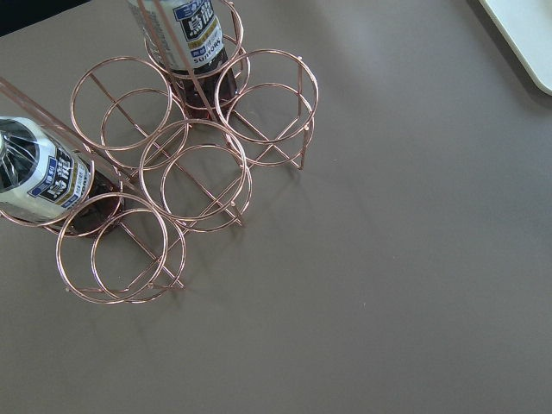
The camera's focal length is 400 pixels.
* **point x=155, y=326 vs point x=492, y=39 nearer camera:** point x=155, y=326
* **point x=5, y=336 ↔ point x=317, y=254 distance:** 0.330 meters
* **closer to viewer point x=495, y=323 vs point x=310, y=26:** point x=495, y=323
* **viewer distance to point x=397, y=259:** 0.416 meters
